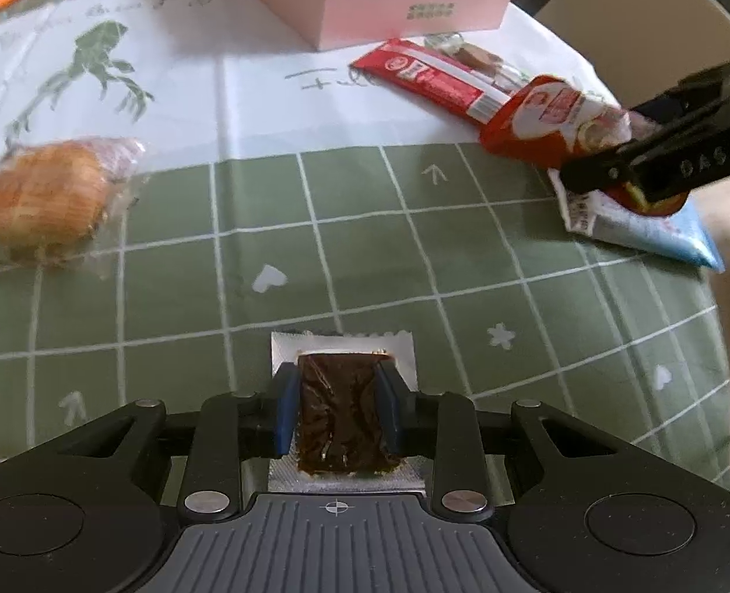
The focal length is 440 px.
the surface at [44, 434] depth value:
140 millimeters
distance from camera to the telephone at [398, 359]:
Not found
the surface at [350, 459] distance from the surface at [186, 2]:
388 millimeters
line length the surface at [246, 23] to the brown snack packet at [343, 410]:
308 millimeters
